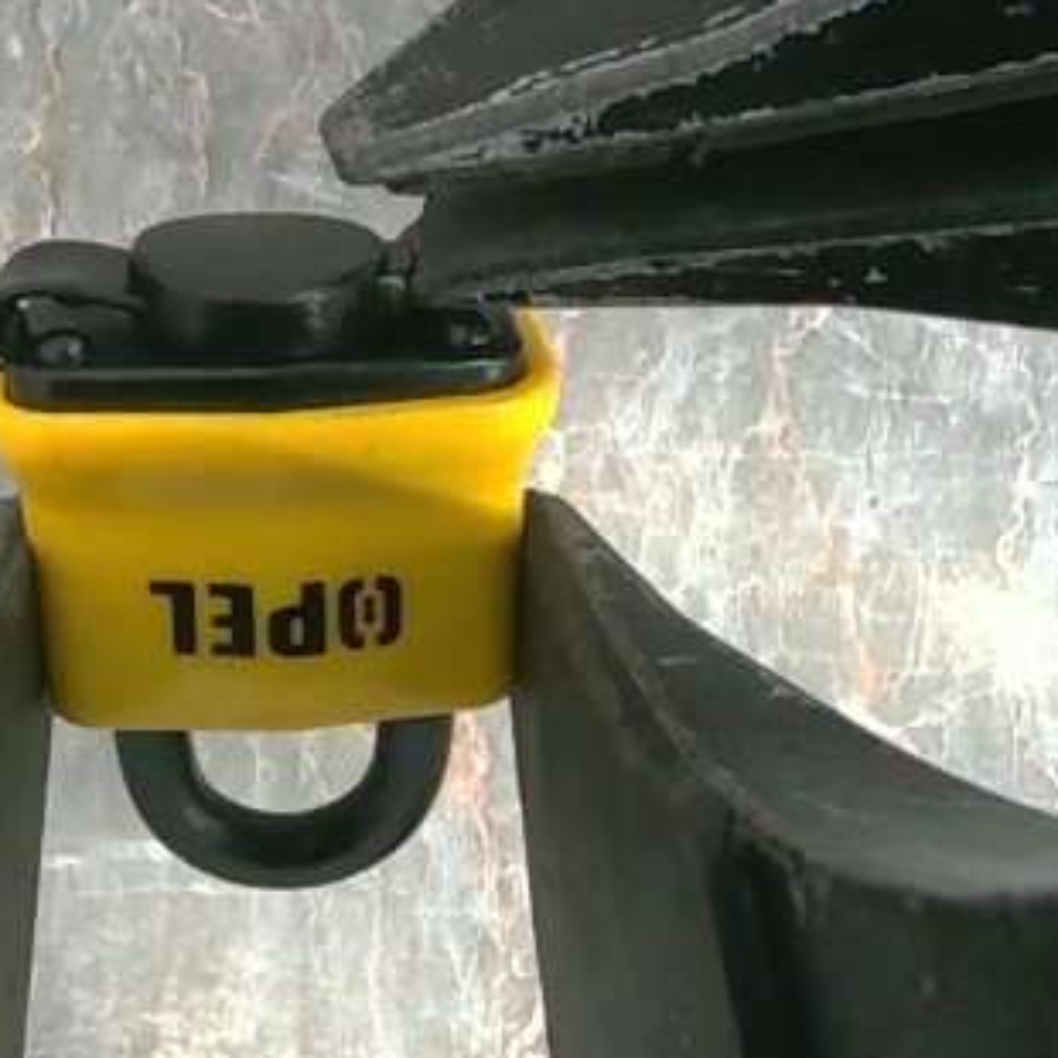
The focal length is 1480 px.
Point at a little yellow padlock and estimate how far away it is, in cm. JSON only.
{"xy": [261, 428], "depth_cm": 11.8}
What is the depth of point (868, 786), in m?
0.080
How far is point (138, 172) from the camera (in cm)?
24.1
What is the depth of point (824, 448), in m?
0.270
